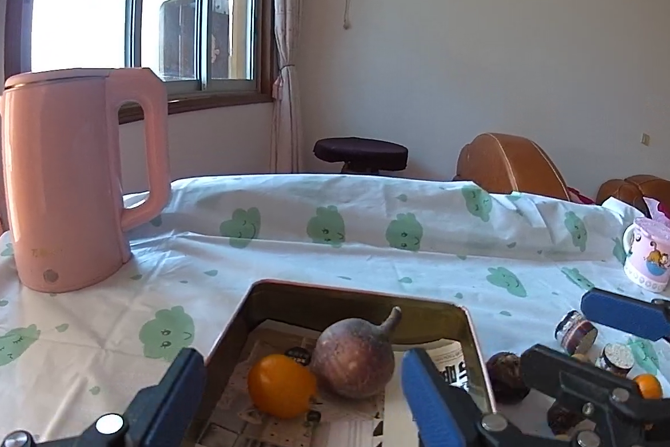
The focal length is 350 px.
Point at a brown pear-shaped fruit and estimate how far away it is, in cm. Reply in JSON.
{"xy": [354, 356], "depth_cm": 18.2}
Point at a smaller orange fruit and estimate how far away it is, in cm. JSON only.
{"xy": [281, 387], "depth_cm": 17.6}
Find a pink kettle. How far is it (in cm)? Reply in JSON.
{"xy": [68, 214], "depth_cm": 27.6}
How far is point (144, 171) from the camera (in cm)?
127.4
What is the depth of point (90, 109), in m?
0.255
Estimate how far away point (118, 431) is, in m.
0.069
